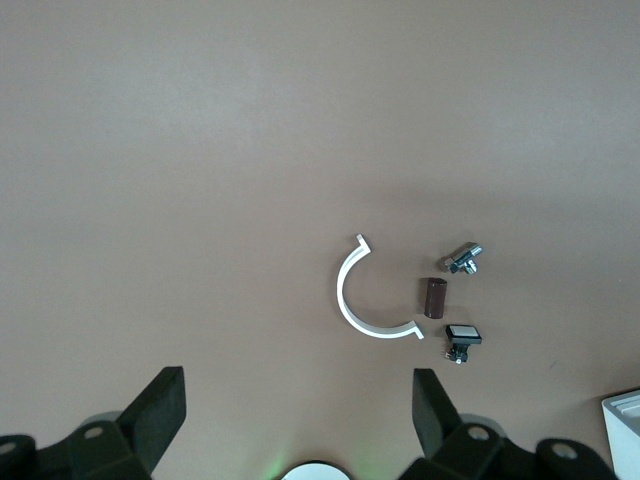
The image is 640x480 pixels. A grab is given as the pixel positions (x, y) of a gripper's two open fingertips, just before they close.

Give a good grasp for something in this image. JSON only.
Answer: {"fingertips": [[446, 274], [480, 240]]}

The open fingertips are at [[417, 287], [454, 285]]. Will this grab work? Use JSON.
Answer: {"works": true}

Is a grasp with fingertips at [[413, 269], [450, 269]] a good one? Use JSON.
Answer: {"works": false, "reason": "misses"}

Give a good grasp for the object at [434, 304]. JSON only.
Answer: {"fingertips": [[419, 296], [448, 297]]}

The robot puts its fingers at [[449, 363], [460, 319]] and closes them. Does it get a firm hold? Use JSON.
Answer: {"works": true}

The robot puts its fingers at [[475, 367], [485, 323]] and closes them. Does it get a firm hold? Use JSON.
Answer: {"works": false, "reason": "slips"}

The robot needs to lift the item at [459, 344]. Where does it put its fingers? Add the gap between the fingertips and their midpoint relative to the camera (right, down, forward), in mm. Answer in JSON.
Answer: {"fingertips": [[435, 332], [485, 342]], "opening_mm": 87, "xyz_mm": [230, 156, 647]}

